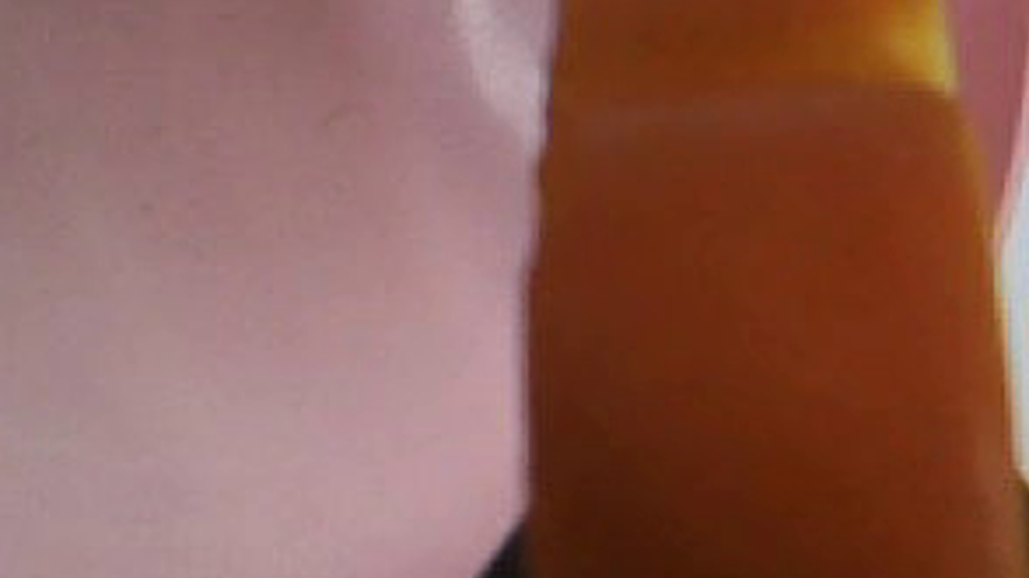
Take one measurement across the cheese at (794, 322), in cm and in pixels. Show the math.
Physical size ≈ 1.8 cm
Edges: (530, 322), (999, 322)
Apparent size = 999 − 530 = 469 px
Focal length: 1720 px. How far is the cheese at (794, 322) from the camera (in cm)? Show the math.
Depth = focal length × physical size / apparent size = 1720 × 1.8 / 469 = 6.6 cm
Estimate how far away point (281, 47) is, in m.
0.217
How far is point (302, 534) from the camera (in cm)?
22.4
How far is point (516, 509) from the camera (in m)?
0.243
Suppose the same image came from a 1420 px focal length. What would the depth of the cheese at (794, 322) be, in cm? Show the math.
Depth = focal length × physical size / apparent size = 1420 × 1.8 / 469 = 5.4 cm
